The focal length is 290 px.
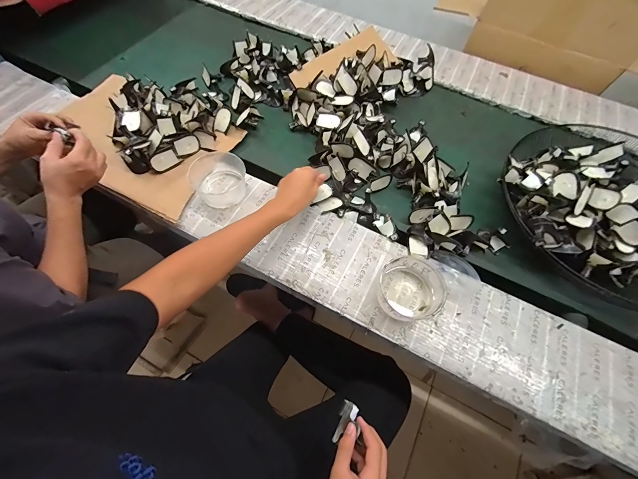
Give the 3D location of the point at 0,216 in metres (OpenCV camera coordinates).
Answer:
(-0.535, -0.039, 0.480)

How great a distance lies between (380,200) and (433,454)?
43.98 inches

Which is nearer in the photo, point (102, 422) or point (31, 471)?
point (31, 471)

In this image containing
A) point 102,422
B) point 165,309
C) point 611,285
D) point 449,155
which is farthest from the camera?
point 449,155

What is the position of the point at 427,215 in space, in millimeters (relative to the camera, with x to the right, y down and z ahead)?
(251, -55, 659)

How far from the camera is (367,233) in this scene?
0.634 meters

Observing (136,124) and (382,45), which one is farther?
(382,45)

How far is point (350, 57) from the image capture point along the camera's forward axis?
827 millimetres

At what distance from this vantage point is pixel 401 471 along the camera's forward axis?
1139 millimetres

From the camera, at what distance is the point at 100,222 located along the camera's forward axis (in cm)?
90.8

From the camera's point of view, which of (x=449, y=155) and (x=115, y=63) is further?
(x=115, y=63)

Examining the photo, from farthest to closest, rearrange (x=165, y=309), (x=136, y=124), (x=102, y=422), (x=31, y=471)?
(x=136, y=124) → (x=165, y=309) → (x=102, y=422) → (x=31, y=471)

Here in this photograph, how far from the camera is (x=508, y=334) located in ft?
1.796

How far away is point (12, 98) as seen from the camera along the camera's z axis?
31.83 inches

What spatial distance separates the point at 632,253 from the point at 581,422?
33.8 centimetres

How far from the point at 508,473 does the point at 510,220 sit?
3.803ft

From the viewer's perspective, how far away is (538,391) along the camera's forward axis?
0.503 meters

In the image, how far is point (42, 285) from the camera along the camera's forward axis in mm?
478

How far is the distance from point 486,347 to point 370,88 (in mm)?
691

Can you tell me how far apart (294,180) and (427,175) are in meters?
0.327

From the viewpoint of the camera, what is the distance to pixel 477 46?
98.3 cm

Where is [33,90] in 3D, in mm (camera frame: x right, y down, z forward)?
(-824, -431, 825)

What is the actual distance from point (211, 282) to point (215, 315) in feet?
3.318
